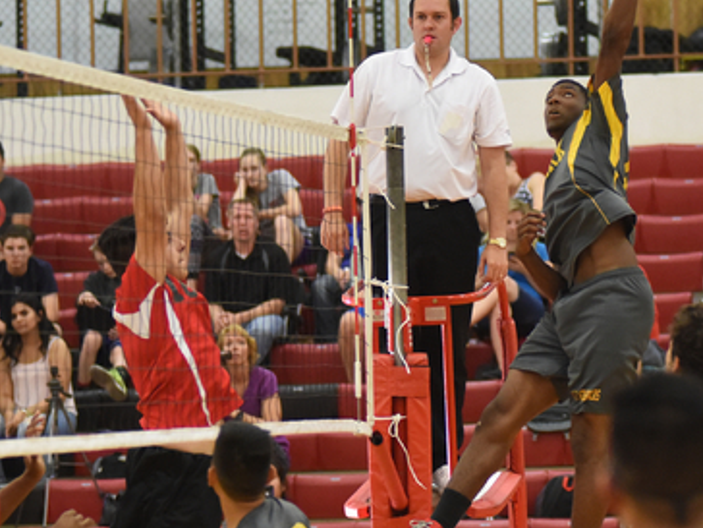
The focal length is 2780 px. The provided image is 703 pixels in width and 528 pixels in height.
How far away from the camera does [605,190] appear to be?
9.65 metres

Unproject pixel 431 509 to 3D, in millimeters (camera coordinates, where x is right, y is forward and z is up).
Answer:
(308, 10709, -943)

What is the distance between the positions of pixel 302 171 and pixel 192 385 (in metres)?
12.3

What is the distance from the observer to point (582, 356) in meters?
9.51

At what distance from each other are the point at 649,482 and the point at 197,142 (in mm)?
19150

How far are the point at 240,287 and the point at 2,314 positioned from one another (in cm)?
160

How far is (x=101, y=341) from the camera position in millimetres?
17764

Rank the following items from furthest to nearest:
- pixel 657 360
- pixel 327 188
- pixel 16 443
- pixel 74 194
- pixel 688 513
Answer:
pixel 74 194 → pixel 657 360 → pixel 327 188 → pixel 16 443 → pixel 688 513

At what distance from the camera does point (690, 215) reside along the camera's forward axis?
2107cm

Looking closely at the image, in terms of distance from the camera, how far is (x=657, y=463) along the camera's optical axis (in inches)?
176

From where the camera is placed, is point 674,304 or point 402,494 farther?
point 674,304

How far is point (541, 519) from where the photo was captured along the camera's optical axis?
15194 millimetres

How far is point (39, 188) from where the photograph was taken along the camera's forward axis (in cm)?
2288

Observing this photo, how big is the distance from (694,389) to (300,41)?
27.4m

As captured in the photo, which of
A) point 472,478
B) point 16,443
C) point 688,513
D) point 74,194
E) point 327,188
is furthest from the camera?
point 74,194

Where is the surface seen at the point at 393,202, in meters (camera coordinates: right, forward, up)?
(0.16, 10.78, 0.24)

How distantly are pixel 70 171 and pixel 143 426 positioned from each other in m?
12.1

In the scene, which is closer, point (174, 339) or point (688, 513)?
point (688, 513)

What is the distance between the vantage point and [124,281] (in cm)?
1020

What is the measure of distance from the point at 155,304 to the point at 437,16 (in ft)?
6.91

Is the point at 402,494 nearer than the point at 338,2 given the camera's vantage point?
Yes

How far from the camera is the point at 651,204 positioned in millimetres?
21281

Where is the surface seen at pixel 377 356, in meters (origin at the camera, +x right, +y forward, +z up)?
(0.10, 10.58, -0.35)
